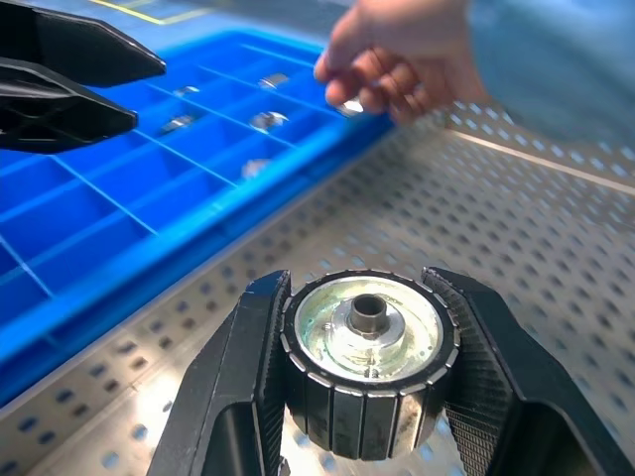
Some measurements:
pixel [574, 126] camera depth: 14.8 cm
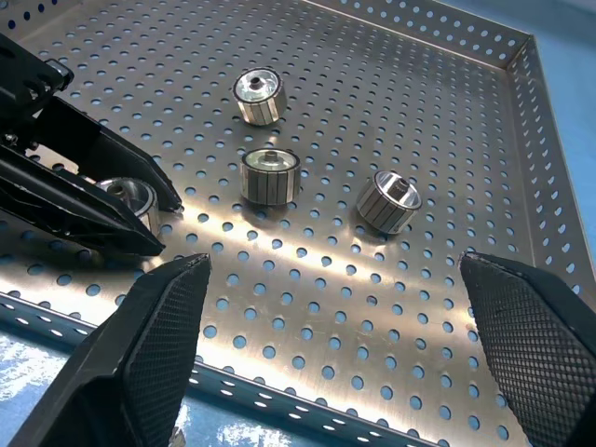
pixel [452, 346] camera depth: 19.4 cm
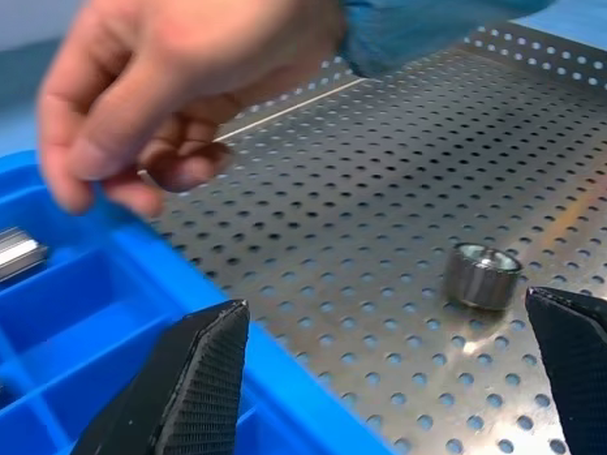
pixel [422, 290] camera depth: 26.9 cm
